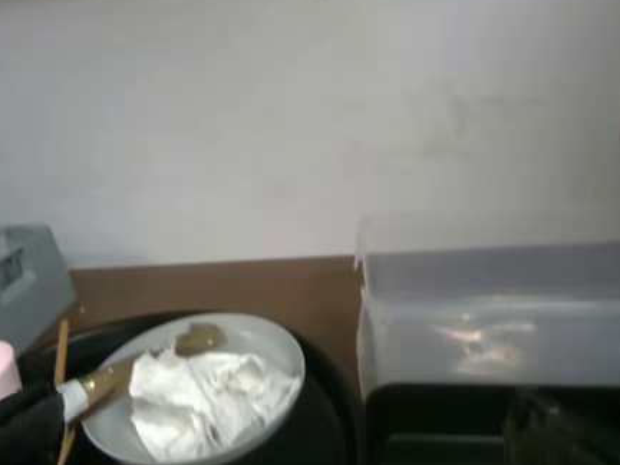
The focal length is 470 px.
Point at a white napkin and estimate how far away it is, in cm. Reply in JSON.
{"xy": [210, 393], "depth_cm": 33.2}
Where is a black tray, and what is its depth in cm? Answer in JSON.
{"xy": [306, 462], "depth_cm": 32.1}
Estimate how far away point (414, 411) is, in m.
0.33
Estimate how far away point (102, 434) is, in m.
0.36
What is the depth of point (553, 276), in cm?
46.4
